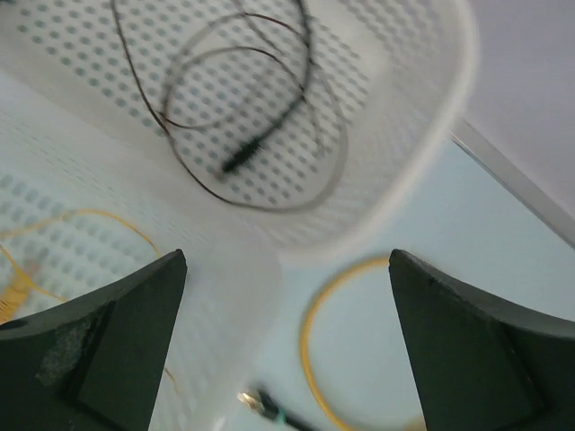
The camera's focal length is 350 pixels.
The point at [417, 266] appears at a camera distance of 12.1 cm.
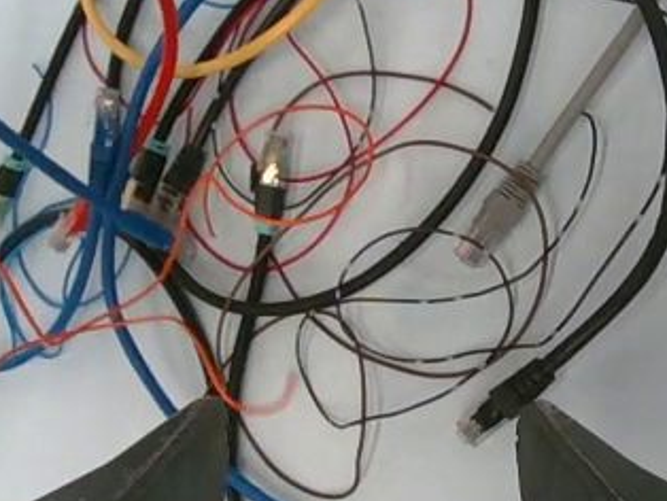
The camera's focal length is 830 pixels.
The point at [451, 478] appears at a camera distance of 31.4 cm.
